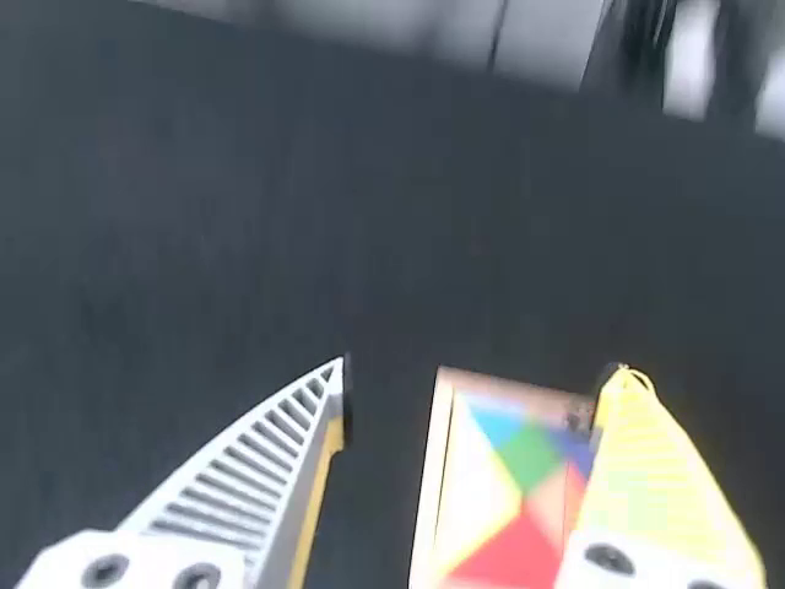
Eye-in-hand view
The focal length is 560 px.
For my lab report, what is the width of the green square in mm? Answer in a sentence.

The green square is approximately 33 millimeters in width.

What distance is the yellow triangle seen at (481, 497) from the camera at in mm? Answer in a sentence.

Judging by eye, the yellow triangle seen at (481, 497) is 347 millimeters from the camera.

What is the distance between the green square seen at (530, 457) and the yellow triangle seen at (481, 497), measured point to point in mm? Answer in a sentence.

distance from the green square seen at (530, 457) to the yellow triangle seen at (481, 497) is roughly 41 millimeters

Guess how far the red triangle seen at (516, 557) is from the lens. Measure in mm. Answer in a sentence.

From where the picture was taken, the red triangle seen at (516, 557) is about 335 millimeters away.

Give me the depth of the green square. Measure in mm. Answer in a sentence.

Relative to the camera, the green square sits at a depth of 358 millimeters.

